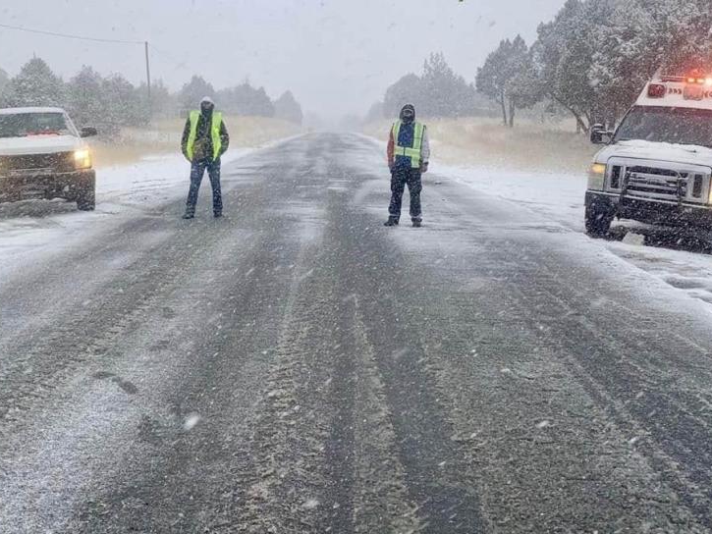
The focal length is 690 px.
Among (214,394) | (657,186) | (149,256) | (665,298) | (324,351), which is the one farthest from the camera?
(657,186)

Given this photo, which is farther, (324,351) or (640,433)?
(324,351)

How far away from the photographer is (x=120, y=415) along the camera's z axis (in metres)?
3.55

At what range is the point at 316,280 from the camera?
652cm

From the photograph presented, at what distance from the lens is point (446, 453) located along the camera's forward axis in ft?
10.5

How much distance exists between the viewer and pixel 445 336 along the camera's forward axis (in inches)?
194

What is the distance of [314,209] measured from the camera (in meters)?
11.6

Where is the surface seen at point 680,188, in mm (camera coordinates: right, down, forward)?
(4119, -993, 8928)

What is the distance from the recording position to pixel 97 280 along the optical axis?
6533 mm

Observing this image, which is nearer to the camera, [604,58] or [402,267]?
[402,267]

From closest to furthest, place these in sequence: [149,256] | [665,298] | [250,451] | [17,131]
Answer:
[250,451], [665,298], [149,256], [17,131]

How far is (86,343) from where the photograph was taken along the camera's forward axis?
4.68m

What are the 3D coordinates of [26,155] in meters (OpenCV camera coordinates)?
(-5.15, -1.74, 10.64)

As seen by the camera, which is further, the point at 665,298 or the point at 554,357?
the point at 665,298

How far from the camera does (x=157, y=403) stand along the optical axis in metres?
3.69

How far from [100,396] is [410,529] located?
6.66 feet

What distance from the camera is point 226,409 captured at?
3.63 m

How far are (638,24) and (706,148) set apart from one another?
17.4 meters

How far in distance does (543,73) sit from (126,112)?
29335 millimetres

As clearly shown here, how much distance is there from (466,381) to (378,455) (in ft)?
3.67

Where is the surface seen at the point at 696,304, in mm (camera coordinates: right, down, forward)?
(2952, 328, 6090)

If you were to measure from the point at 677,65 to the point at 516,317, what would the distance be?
22.5 metres

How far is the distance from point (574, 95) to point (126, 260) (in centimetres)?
3280
